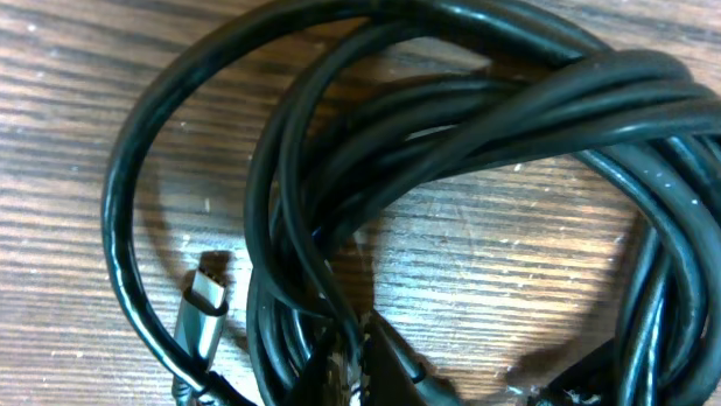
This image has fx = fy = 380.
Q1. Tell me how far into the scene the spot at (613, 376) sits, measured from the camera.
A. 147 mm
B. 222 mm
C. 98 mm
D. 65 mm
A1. C.

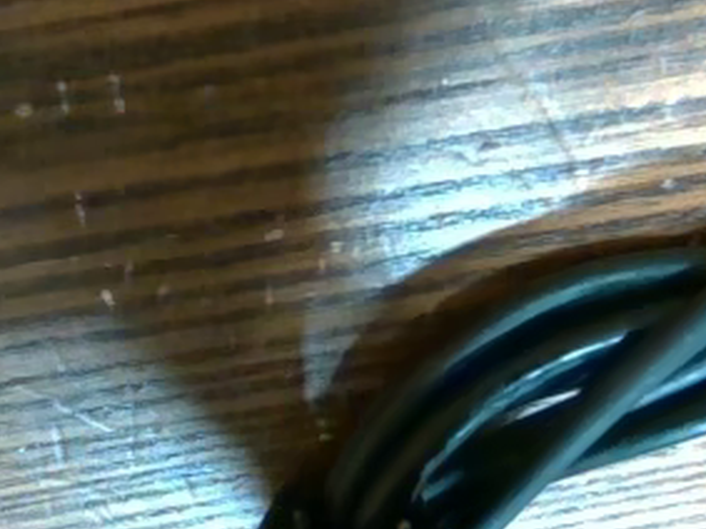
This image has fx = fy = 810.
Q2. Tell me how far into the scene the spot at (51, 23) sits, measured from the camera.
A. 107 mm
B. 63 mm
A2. B.

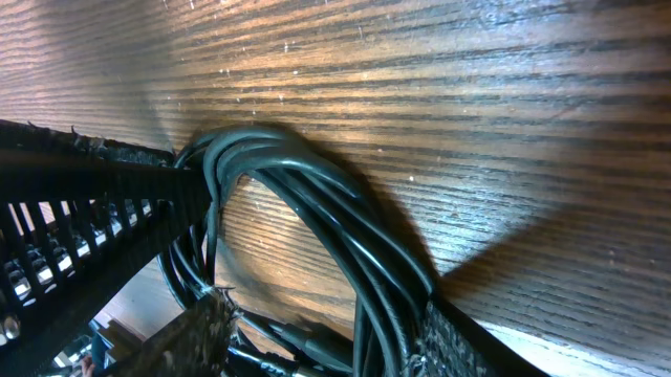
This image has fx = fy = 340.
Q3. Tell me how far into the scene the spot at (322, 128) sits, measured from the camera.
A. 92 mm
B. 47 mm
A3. A.

